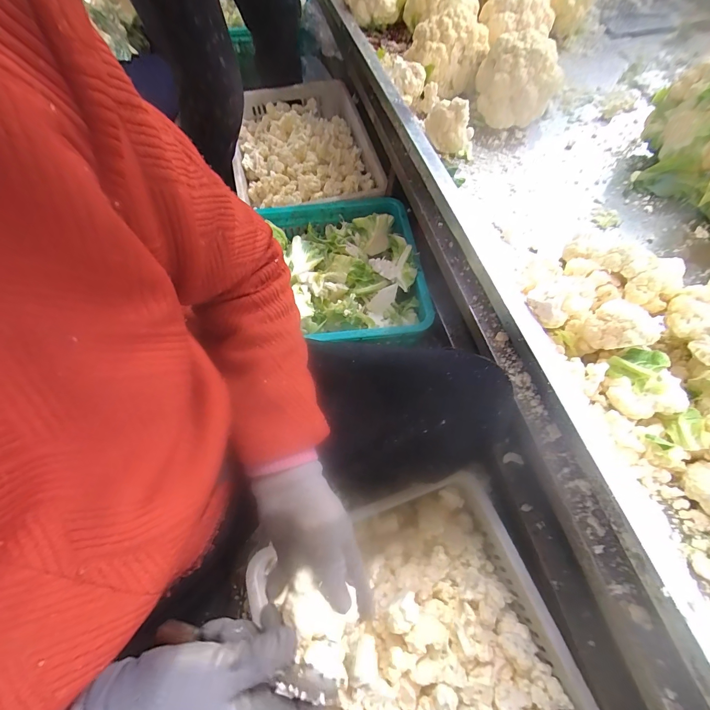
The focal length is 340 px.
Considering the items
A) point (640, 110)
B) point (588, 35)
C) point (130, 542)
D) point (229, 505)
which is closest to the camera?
point (130, 542)

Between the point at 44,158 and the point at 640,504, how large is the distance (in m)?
0.555

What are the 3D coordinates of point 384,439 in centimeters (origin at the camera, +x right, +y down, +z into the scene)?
(3.1, 9.0, 36.6)

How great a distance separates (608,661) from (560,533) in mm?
145

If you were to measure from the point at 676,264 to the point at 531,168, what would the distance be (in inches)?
13.20

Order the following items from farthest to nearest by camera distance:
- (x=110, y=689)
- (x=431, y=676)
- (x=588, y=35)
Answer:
(x=588, y=35) > (x=431, y=676) > (x=110, y=689)

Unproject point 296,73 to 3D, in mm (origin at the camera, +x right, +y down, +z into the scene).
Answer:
(-155, -739, 905)

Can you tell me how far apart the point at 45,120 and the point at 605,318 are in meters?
0.516

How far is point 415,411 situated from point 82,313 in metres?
0.286

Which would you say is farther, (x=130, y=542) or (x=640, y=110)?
(x=640, y=110)

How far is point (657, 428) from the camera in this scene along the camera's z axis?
40.8 cm

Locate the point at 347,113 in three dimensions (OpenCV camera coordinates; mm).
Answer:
(-21, -674, 959)

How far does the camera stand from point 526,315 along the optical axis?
1.496 feet

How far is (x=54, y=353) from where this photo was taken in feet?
0.481

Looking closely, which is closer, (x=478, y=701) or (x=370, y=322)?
(x=478, y=701)

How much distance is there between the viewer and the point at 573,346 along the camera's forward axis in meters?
0.460

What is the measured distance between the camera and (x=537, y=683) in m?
0.438

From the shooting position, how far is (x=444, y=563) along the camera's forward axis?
494 mm

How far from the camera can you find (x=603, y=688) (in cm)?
43.1

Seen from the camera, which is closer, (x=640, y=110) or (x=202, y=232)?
(x=202, y=232)

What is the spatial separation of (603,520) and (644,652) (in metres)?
0.116

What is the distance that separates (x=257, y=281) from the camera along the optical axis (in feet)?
1.045

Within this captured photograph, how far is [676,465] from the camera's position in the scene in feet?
1.288
